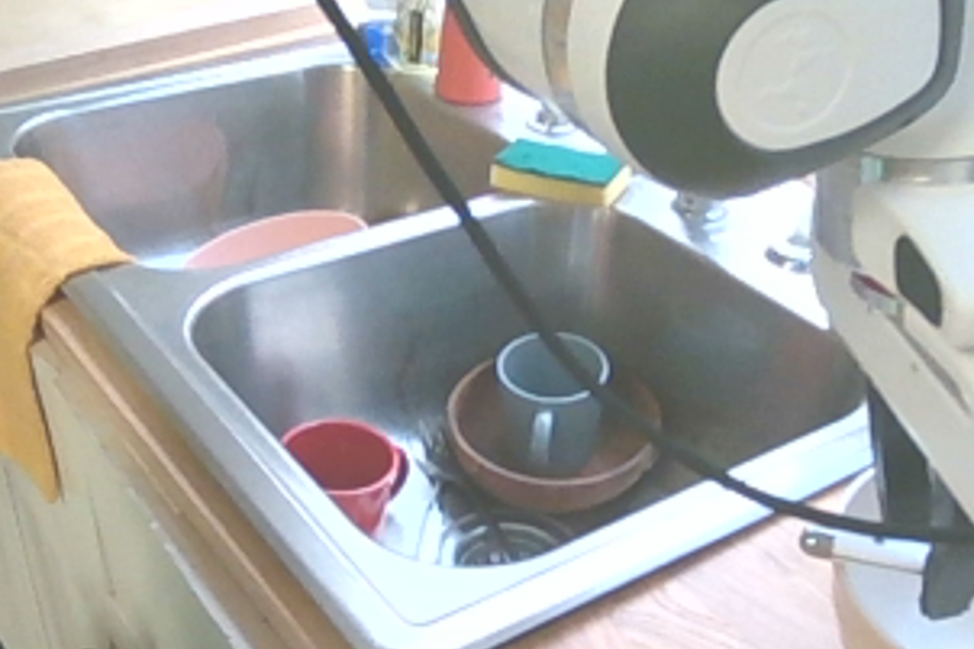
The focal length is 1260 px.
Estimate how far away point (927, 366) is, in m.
0.458
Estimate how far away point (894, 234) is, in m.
0.414
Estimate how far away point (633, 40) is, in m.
0.348
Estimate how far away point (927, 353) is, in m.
0.457
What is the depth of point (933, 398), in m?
0.458
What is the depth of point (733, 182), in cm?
37.2
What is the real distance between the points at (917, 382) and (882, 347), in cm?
3.6
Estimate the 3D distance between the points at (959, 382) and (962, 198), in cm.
6.6
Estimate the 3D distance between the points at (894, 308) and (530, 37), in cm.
18.3
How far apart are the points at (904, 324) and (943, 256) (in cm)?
8.3
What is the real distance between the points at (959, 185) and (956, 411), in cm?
7.9
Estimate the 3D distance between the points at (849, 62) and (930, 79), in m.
0.029
